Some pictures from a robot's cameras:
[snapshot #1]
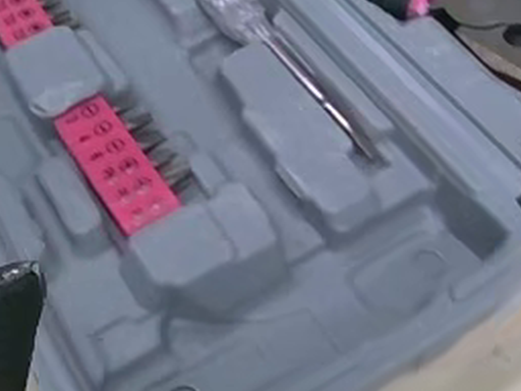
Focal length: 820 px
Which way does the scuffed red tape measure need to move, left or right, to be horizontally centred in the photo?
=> Right
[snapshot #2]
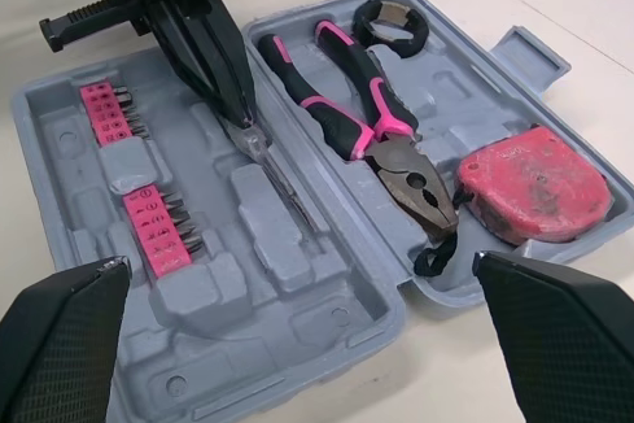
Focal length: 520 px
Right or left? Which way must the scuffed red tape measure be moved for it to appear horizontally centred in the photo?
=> Left
